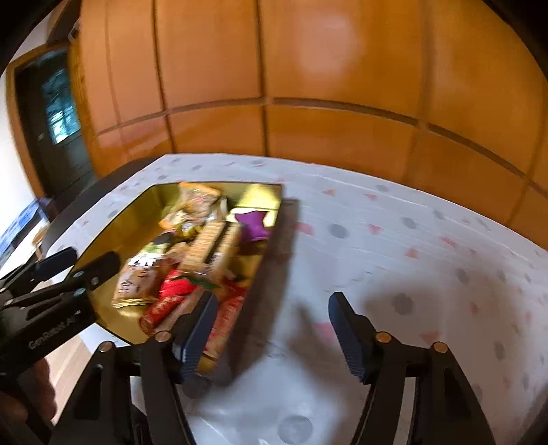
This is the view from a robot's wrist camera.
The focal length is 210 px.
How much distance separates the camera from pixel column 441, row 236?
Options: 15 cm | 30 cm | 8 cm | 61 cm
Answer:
30 cm
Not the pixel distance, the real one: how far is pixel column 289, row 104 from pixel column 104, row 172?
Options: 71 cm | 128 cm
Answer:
128 cm
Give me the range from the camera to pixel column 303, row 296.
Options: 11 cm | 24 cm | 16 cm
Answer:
24 cm
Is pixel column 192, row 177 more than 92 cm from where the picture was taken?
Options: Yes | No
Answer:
No
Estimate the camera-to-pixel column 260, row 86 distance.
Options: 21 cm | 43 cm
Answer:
43 cm
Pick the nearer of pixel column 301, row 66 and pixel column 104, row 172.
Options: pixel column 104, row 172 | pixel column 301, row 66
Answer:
pixel column 301, row 66
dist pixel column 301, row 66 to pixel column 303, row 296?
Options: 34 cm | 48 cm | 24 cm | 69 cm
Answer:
48 cm
